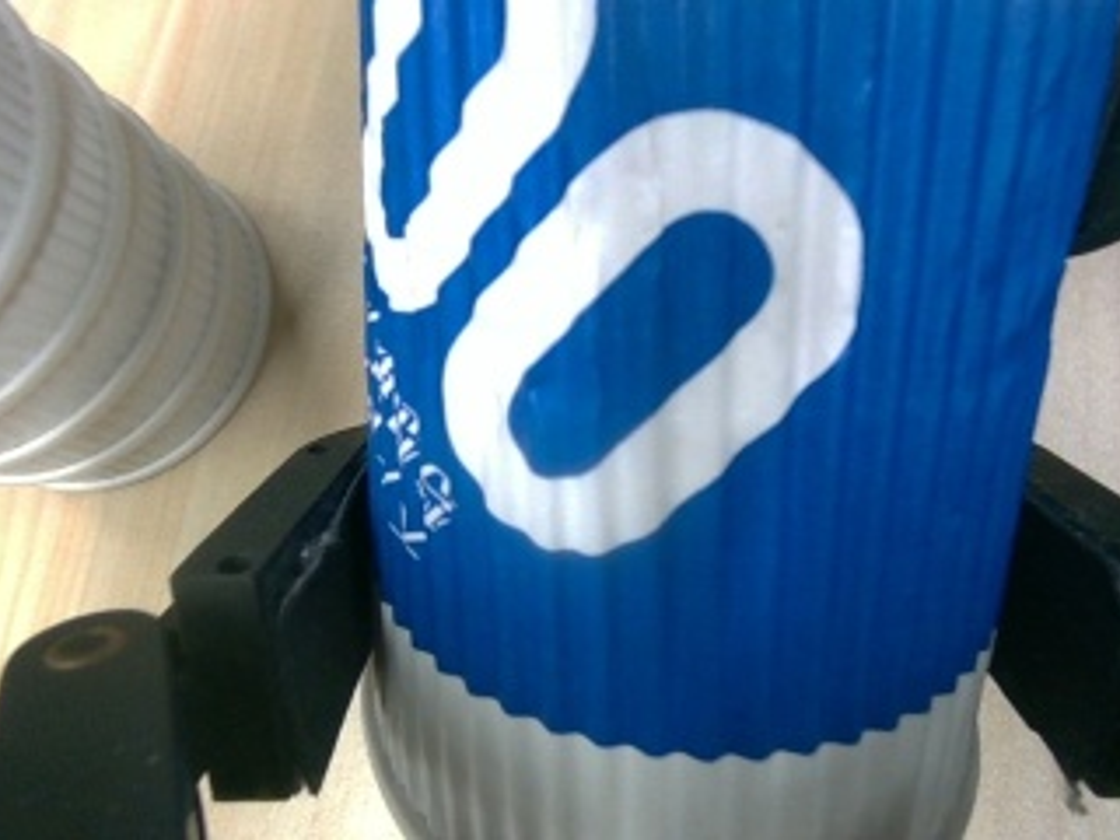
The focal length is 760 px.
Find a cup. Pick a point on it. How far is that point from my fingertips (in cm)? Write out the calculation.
Where the fingertips would meet: at (657, 463), depth: about 11.2 cm
Cup: at (726, 201), depth: about 4.0 cm
Ahead = object depth - fingertip depth = 4.0 - 11.2 = -7.2 cm
Right of the fingertips: about -0.3 cm
Down from the fingertips: about -1.8 cm
Total distance = sqrt(ahead^2 + right^2 + down^2) = sqrt((-7.2)^2 + (-0.3)^2 + (-1.8)^2) = 7.4 cm
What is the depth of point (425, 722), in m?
0.063
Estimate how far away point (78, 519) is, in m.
0.162
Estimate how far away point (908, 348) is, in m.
0.045
